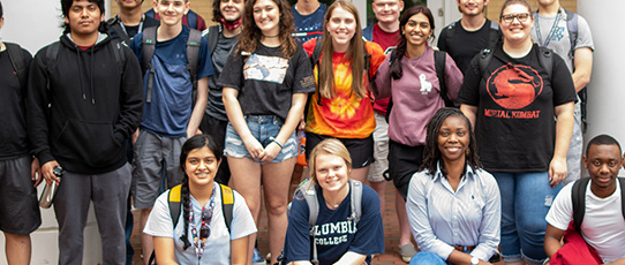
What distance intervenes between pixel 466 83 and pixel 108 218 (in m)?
2.31

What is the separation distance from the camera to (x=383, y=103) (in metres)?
5.54

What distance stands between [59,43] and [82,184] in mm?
845

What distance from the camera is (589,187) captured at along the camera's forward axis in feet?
13.8

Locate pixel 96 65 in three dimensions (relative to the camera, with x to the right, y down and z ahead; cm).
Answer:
(-126, -40, 473)

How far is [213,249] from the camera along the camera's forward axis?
13.4 ft

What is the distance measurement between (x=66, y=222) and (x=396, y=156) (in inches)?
82.4

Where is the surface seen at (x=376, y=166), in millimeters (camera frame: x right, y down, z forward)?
(458, 243, 5620)

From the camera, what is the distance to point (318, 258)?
4.23m

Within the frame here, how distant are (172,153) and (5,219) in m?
1.04

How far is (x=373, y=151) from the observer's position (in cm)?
532

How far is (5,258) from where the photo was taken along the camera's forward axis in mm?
5627

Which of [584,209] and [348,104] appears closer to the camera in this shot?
[584,209]

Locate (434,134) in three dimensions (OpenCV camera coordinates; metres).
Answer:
(0.66, 0.01, 4.27)

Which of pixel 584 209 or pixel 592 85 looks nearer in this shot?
pixel 584 209

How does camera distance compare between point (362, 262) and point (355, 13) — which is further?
point (355, 13)

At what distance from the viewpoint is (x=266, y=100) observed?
4.84 m

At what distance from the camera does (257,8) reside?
15.9ft

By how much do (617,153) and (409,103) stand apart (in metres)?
1.50

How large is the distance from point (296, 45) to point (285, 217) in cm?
110

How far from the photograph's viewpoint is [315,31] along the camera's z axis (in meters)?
5.81
